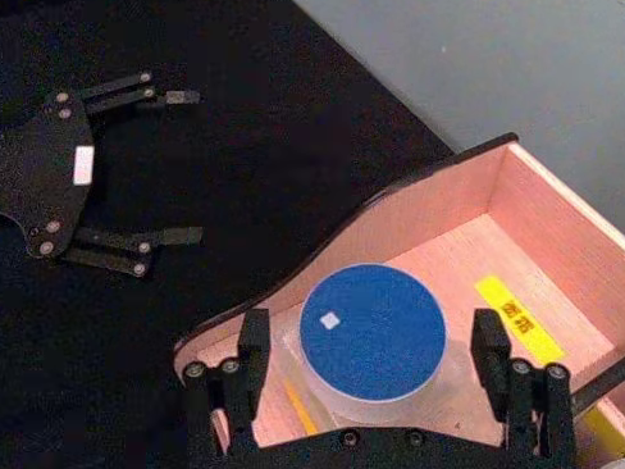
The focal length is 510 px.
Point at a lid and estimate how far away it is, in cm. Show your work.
Position in the image: (370, 331)
Edge pixels: (302, 309), (442, 355)
Apparent span = √((442 − 302)² + (355 − 309)²) = 147 px
Actual span ≈ 5.2 cm
Distance = focal length × actual span / apparent span = 510 × 5.2 / 147 = 18.0 cm
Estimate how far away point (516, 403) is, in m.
0.127
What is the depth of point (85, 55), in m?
0.551
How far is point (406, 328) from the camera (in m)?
0.178
